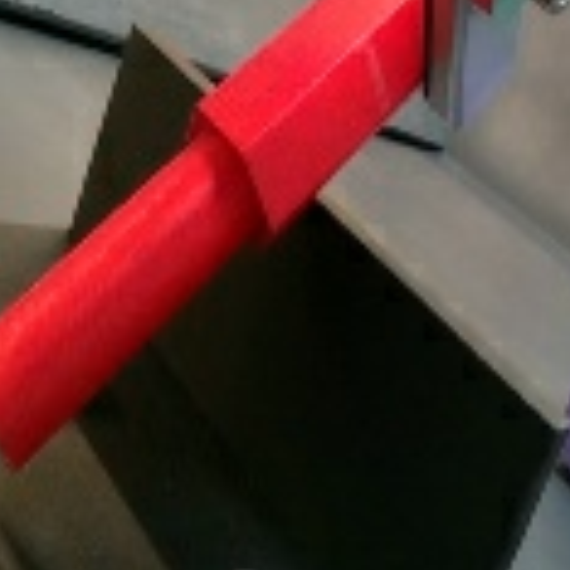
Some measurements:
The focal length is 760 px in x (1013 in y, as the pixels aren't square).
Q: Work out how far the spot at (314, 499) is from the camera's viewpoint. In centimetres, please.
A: 14.1 cm
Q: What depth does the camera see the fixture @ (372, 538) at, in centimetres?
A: 13.3 cm
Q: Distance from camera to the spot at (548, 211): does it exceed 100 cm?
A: no
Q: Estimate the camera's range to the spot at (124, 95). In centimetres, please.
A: 17.9 cm
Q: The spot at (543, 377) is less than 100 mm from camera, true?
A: no
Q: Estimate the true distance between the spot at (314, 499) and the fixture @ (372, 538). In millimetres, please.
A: 13 mm
